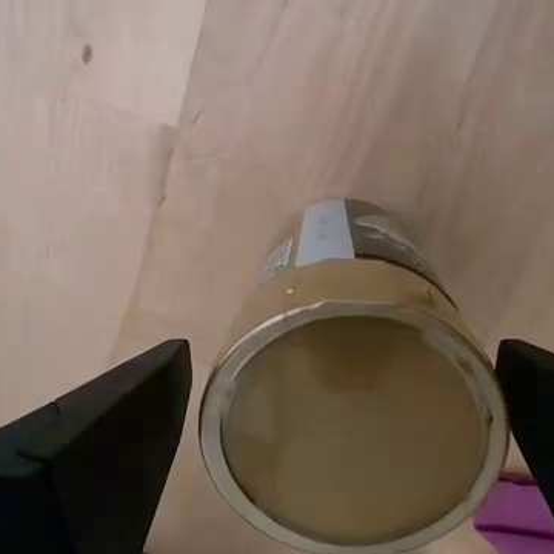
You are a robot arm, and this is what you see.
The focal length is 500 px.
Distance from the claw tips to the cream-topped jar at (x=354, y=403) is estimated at 19 millimeters.
